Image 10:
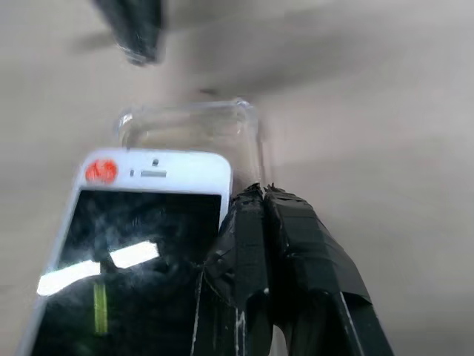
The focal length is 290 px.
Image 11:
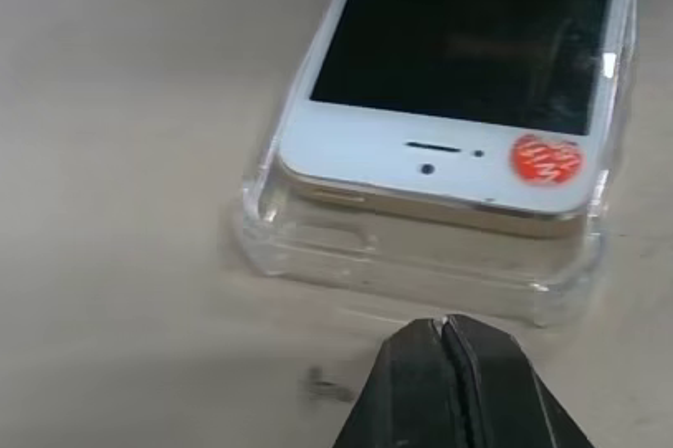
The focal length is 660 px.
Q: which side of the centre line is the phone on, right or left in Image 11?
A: right
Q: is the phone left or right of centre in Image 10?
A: left
